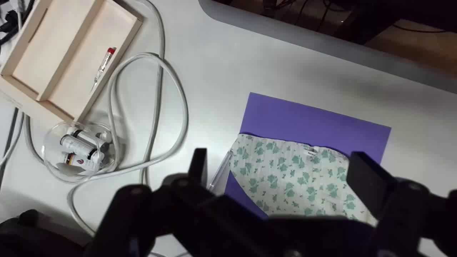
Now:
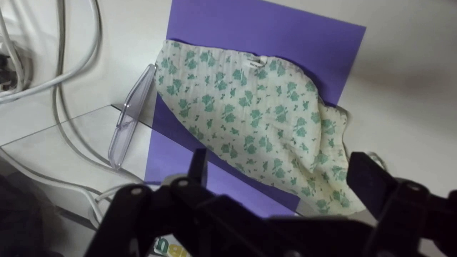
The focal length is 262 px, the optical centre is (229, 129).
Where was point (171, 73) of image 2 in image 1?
[244, 158]
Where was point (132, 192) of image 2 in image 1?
on the gripper
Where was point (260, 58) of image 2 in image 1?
[313, 147]
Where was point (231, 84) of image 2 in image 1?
[291, 166]
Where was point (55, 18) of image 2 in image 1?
[152, 116]
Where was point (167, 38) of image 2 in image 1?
[241, 132]
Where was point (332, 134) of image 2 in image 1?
hidden
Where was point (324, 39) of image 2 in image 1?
[361, 135]
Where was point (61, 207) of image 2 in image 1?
out of view
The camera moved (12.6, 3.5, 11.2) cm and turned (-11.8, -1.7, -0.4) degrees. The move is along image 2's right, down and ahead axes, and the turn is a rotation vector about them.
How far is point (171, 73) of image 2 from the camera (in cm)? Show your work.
Same point in image 1: (244, 158)
Lens distortion: small
With the camera's turn undone = (244, 158) rotated by (11.8, 1.7, 0.4) degrees = (252, 104)
Disparity in x = 252 - 171 = 81 px
Pixels from centre = 252 - 229 = 23 px
Depth = (focal length · move right - pixels from centre · move ahead) / disparity = (262 · 12.6 - 23 · 11.2) / 81 = (3301.2 - 257.6) / 81 = 3043.6 / 81 = 37.6 cm
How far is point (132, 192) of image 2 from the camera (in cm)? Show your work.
Same point in image 1: it moves with the camera, so can't triangulate
Estimated depth ≈ 10.5 cm
